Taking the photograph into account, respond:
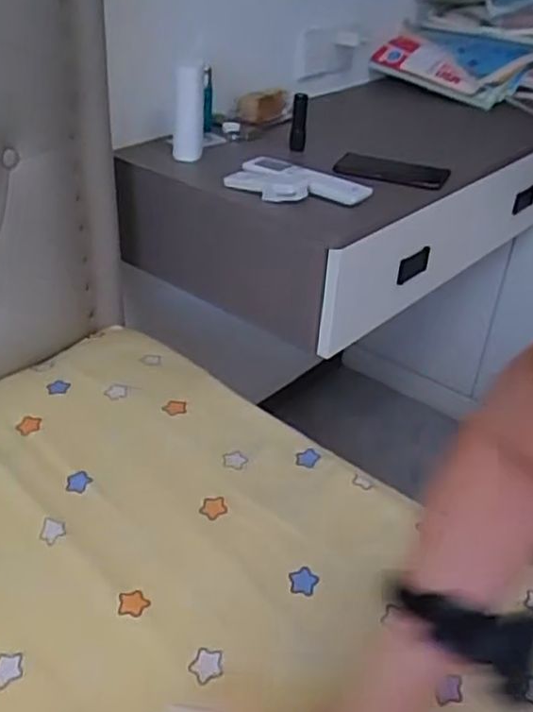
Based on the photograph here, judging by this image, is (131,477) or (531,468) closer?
(531,468)

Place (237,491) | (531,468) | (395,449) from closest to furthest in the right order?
(531,468), (237,491), (395,449)

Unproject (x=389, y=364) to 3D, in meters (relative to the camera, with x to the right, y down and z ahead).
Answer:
(0.332, 0.023, 1.923)

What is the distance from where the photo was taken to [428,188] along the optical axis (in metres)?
1.065

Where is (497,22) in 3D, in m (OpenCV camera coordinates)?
(0.526, -0.760, 1.649)

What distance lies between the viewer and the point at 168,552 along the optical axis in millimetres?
722

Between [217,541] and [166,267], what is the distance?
51.3cm

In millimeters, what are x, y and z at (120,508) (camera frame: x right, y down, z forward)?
(-162, 169, 767)

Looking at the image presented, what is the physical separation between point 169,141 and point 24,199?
1.282 feet

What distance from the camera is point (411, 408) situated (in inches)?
75.92

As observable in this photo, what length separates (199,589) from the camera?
0.684 metres

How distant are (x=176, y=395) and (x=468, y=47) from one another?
117.5 centimetres

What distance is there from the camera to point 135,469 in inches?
32.27

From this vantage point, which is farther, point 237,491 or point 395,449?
point 395,449

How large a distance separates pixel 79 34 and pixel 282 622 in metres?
0.778

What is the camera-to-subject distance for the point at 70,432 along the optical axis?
2.797 ft

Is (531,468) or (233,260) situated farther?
(233,260)

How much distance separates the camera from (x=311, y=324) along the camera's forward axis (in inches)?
41.12

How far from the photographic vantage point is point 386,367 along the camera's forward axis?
1926mm

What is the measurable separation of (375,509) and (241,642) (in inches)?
9.07

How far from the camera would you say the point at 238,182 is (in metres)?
1.020

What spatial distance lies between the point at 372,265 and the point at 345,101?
2.632ft

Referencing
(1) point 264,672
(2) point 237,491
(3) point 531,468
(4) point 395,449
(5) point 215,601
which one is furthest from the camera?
(4) point 395,449
